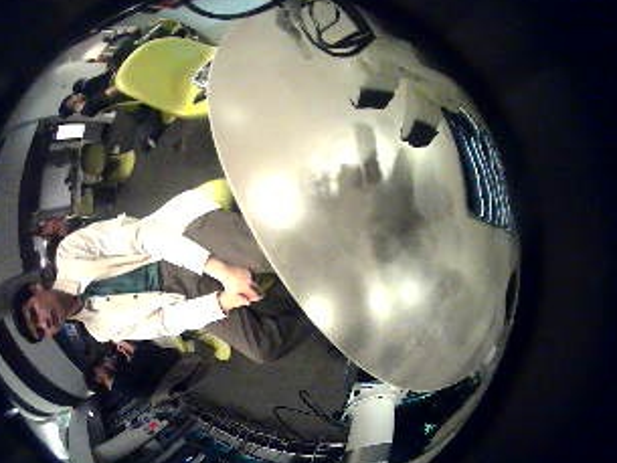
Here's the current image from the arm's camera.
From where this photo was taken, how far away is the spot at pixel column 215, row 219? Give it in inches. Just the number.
16.2
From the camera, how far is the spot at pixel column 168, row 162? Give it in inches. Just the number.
39.7
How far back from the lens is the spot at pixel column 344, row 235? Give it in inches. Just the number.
5.5
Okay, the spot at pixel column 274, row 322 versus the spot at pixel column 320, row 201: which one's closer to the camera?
spot at pixel column 320, row 201
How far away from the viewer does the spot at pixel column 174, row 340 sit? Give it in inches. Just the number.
22.4
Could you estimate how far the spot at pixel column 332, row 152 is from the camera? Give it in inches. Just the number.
5.3
